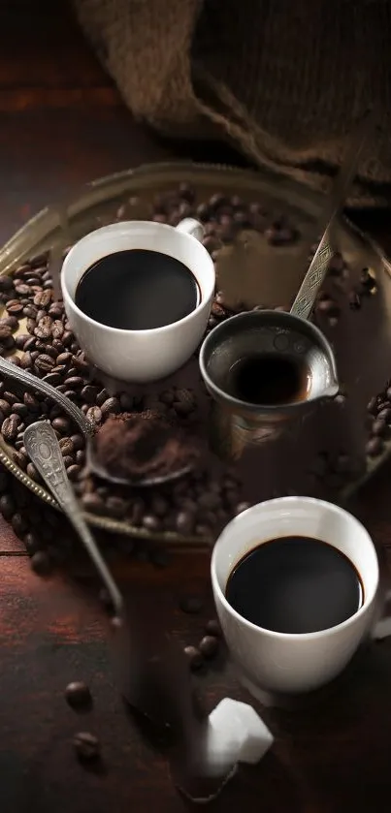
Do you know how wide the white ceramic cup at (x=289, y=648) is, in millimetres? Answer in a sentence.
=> The width of the white ceramic cup at (x=289, y=648) is 65mm.
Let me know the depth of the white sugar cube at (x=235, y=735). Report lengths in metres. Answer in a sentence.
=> The range from the camera to the white sugar cube at (x=235, y=735) is 0.665m.
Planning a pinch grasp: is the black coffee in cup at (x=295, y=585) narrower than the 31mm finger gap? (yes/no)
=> No.
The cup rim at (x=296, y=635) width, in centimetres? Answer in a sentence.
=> The real-world width of the cup rim at (x=296, y=635) is close to 6.2cm.
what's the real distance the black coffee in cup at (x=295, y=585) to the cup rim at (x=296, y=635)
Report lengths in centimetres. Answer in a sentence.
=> The cup rim at (x=296, y=635) lies at a distance from the black coffee in cup at (x=295, y=585) of about 3.7cm.
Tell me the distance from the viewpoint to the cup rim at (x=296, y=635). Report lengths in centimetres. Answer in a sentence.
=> Measured from the camera, the cup rim at (x=296, y=635) is 63.6cm away.
